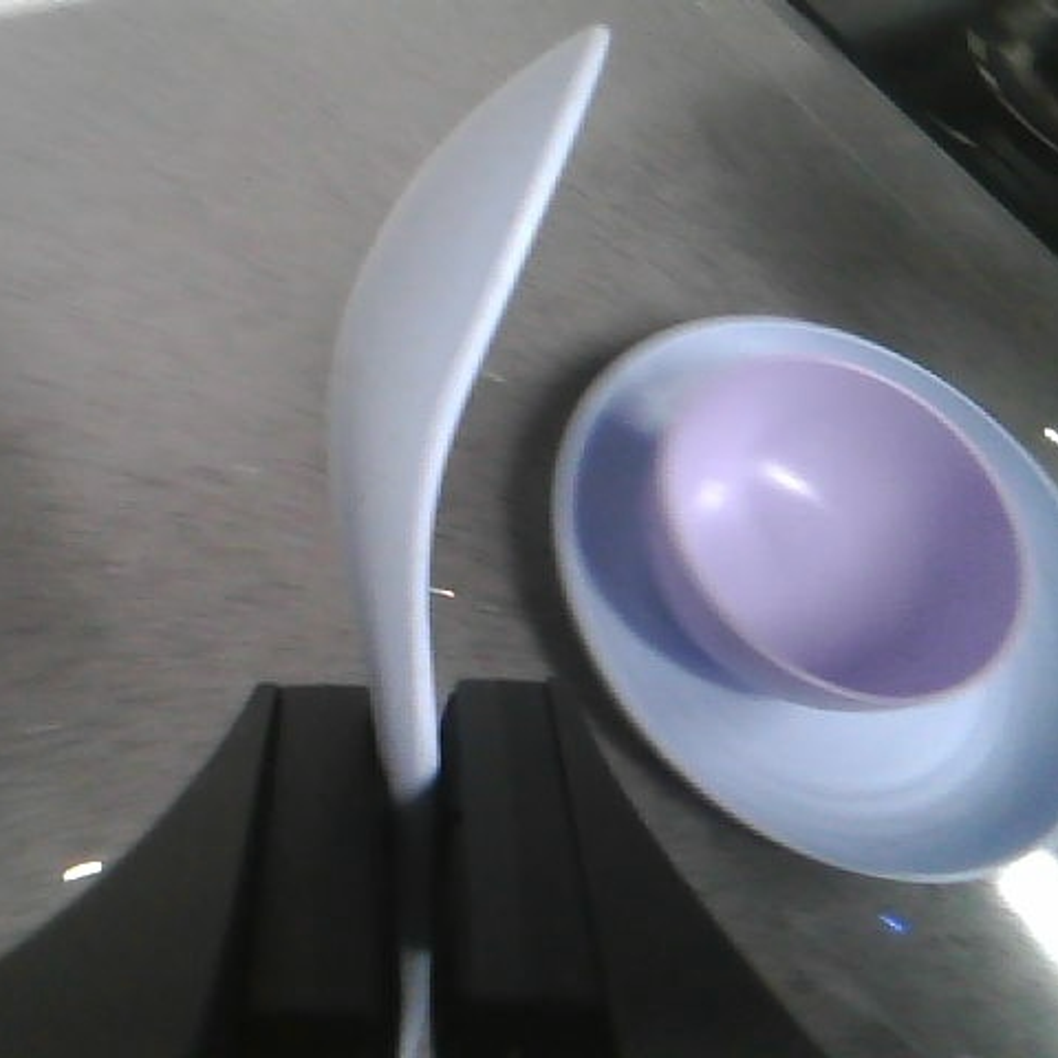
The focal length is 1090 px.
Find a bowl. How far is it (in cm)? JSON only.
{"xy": [836, 541], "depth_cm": 42.3}
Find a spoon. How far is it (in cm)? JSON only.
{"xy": [439, 274], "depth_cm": 10.8}
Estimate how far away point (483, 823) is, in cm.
9.2
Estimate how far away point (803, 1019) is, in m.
0.343
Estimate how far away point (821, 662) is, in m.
0.383
